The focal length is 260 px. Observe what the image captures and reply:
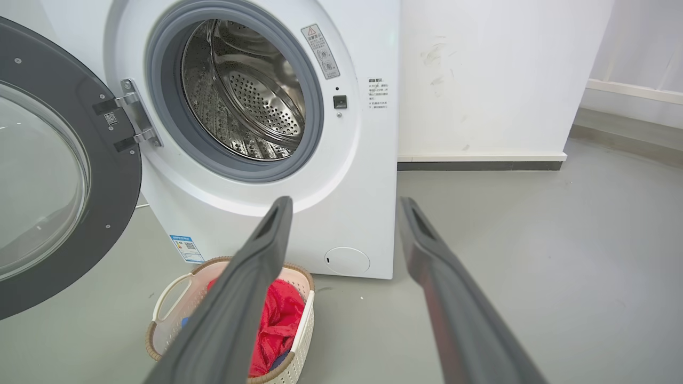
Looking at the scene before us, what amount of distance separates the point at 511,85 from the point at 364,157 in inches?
29.96

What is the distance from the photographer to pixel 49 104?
388mm

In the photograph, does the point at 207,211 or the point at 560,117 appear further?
the point at 560,117

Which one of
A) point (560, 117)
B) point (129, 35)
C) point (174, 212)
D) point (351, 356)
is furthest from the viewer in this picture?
point (560, 117)

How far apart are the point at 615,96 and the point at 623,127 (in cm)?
18.3

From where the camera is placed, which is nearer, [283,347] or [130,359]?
[283,347]

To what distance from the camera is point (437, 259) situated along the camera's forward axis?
0.08 meters

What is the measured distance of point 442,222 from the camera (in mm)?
872

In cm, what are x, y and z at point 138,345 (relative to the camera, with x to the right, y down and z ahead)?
(-48.5, 38.0, 61.2)

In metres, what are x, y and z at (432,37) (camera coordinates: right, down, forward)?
(0.303, -0.495, 0.850)

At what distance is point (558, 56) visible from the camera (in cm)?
83.2

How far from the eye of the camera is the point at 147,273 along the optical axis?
805mm

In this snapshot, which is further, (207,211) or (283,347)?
(207,211)

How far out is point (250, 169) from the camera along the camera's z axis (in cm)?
57.5

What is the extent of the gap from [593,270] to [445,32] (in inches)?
31.86

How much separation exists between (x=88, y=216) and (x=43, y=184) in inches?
3.41

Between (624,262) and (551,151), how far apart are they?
1.619ft

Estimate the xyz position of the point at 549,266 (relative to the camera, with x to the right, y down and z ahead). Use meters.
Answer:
(0.563, 0.208, 0.686)

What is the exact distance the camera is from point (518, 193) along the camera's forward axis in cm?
94.5

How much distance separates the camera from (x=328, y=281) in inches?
28.15

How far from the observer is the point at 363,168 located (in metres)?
0.49

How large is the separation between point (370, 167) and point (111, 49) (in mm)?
510

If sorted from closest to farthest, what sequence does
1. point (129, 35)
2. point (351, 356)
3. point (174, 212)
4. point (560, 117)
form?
point (129, 35)
point (351, 356)
point (174, 212)
point (560, 117)
